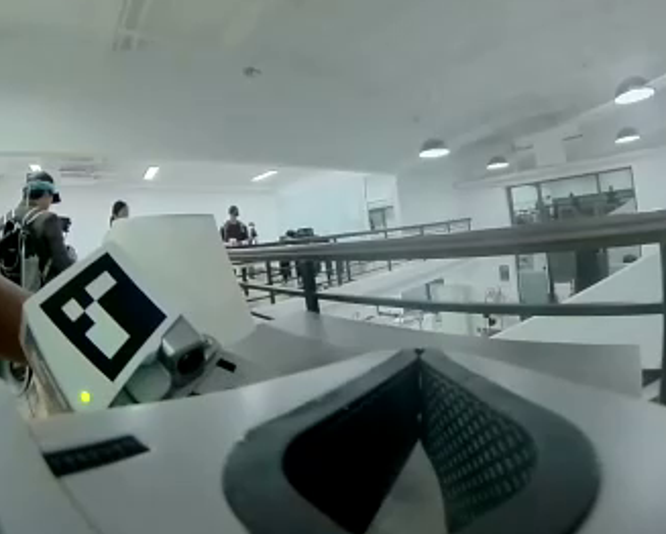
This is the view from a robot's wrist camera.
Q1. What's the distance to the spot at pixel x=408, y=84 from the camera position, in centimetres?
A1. 422.9 centimetres from the camera.

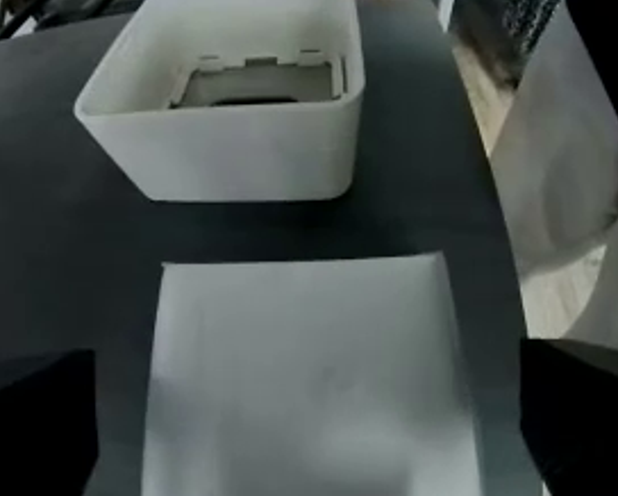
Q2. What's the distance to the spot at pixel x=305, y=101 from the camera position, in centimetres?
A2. 20.2 centimetres from the camera.

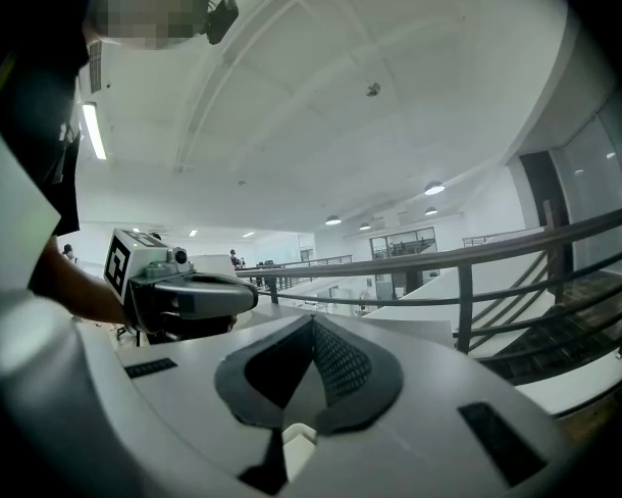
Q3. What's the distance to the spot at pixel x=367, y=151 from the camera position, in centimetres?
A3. 328.1 centimetres from the camera.

